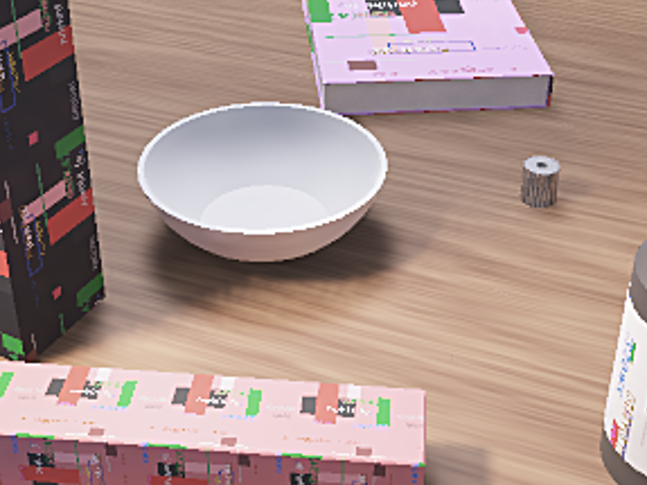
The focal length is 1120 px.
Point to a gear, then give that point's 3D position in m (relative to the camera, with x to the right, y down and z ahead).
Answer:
(539, 181), at (0.118, -0.033, 0.608)

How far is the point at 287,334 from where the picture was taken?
1.738 ft

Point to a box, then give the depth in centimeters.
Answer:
(165, 438), 42.8 centimeters

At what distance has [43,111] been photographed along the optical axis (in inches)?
18.39

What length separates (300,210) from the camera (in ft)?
1.993

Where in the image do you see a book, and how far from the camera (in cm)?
[418, 37], 74.2 cm

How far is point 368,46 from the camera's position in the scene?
730mm
